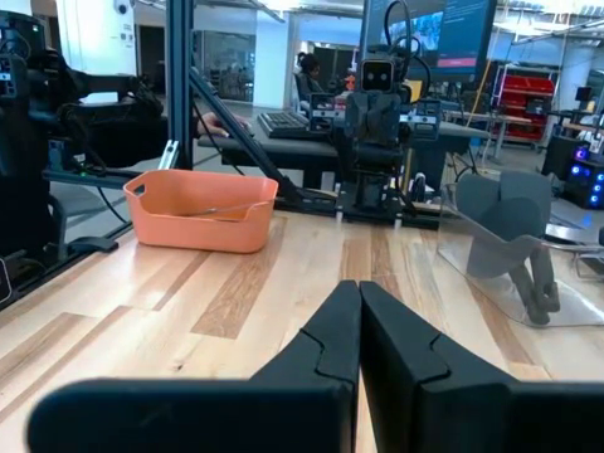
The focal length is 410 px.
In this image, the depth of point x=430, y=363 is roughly 61 mm.
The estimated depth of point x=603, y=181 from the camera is 4044 mm.
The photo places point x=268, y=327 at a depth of 417 mm.
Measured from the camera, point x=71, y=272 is 492 mm away.
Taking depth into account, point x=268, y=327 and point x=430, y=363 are 369 mm apart.
